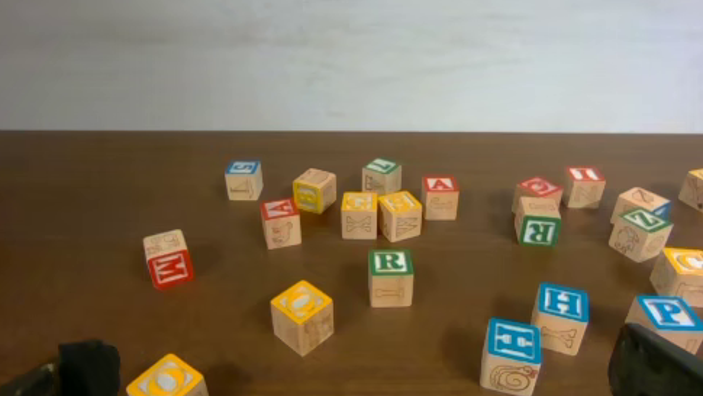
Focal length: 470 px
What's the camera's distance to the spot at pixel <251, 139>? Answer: Around 0.607 metres.
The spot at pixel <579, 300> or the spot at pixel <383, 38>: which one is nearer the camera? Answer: Closer: the spot at pixel <579, 300>
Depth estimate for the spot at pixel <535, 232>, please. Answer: Depth: 0.400 metres.
